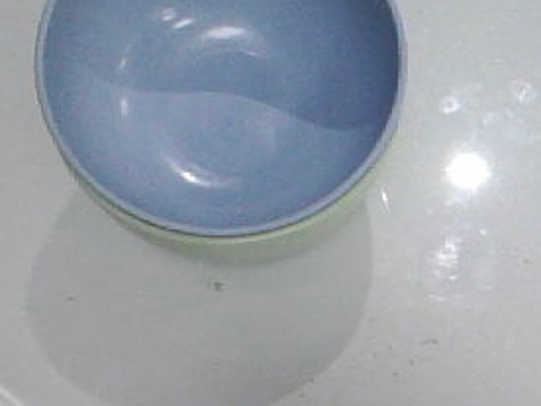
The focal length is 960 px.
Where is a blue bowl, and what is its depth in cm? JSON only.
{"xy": [222, 42], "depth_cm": 41.7}
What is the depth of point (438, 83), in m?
0.445
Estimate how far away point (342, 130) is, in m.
0.394
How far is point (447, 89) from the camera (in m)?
0.443
